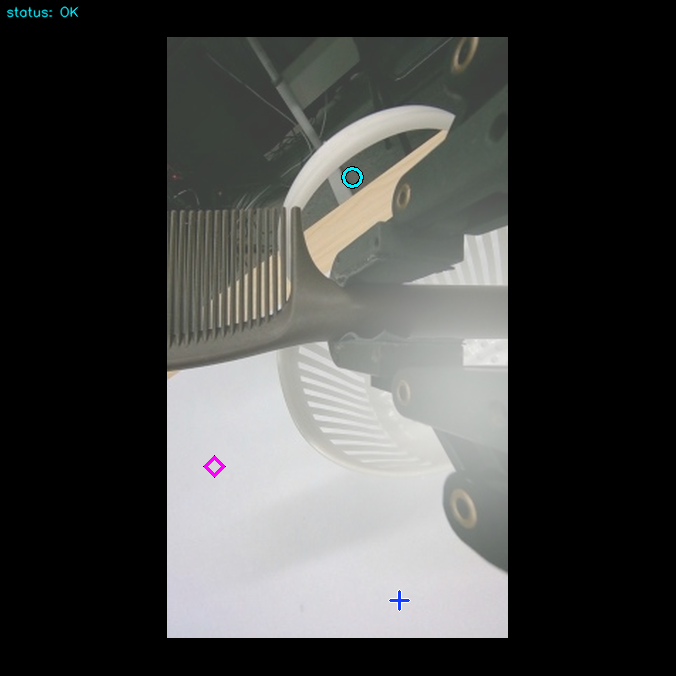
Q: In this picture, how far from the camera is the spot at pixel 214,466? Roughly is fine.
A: about 27 cm
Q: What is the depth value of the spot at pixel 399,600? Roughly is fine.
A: about 16 cm
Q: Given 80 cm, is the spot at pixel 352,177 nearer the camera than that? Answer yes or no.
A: no
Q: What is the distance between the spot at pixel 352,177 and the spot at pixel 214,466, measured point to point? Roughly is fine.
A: about 135 cm
